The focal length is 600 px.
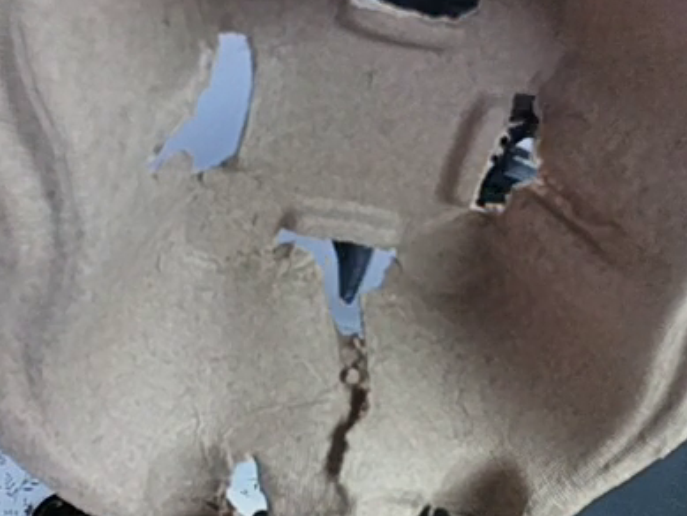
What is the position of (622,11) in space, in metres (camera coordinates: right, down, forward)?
(0.036, -0.031, 0.067)

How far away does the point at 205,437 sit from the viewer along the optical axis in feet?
0.281

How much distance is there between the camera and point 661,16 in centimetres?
6.4

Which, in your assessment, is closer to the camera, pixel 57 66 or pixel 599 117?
pixel 57 66

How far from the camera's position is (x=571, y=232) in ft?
0.286

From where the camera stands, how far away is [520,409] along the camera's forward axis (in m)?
0.092

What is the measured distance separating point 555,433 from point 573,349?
0.014 m

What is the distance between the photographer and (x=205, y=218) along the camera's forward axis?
0.090 m

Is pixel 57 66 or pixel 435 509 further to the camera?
pixel 435 509

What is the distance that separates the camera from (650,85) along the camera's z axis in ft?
0.230

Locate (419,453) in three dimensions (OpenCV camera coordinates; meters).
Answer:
(0.012, 0.030, 0.089)

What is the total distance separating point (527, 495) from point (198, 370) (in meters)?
0.055

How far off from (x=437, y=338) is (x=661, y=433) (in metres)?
0.040

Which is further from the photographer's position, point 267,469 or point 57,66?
point 267,469

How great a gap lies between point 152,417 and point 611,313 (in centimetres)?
6.7

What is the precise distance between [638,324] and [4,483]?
0.610 meters

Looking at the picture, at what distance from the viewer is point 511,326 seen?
96mm

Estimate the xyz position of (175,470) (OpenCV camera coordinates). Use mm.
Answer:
(-24, 31, 82)

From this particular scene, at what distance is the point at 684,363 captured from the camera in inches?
2.98

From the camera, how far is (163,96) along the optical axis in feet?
0.225

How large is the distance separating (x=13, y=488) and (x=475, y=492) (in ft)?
1.871
